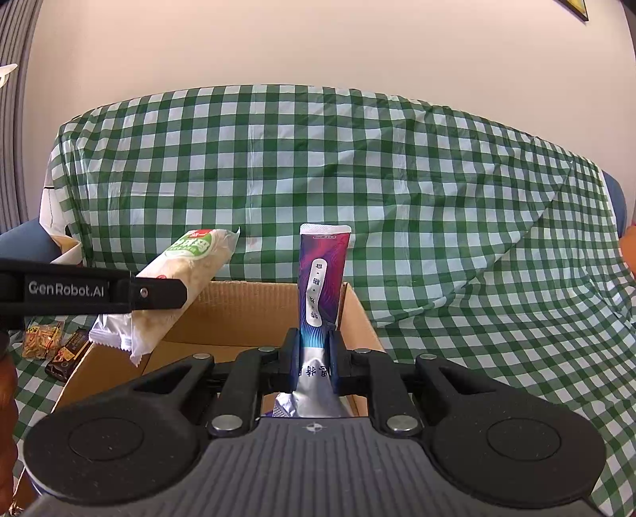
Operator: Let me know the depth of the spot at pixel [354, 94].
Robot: 57.7 cm or so.
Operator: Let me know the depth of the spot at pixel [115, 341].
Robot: 14.5 cm or so.
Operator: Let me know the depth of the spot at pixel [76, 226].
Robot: 50.0 cm or so.
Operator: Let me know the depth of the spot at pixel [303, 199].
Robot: 57.9 cm or so.
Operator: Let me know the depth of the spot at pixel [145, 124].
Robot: 52.7 cm or so.
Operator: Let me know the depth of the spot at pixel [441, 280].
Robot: 58.2 cm or so.
